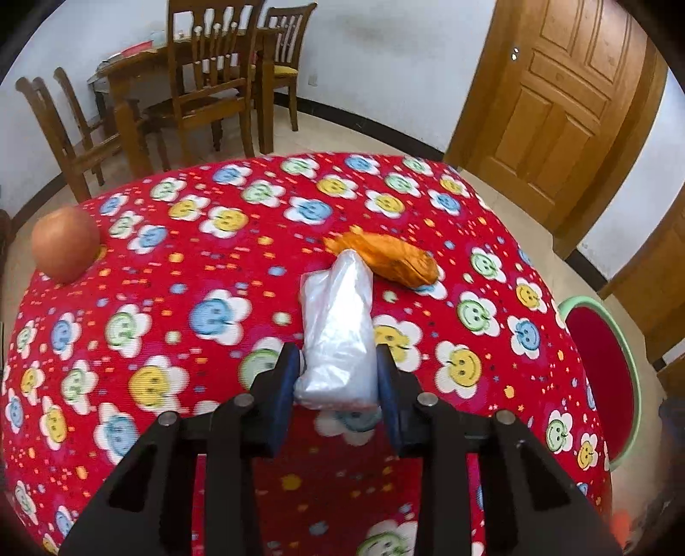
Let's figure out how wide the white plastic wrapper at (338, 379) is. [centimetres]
2.9 centimetres
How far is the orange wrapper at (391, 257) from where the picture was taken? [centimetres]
15.0 centimetres
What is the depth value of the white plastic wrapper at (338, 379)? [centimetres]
9.4 centimetres
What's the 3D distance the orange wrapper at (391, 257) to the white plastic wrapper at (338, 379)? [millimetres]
81 millimetres
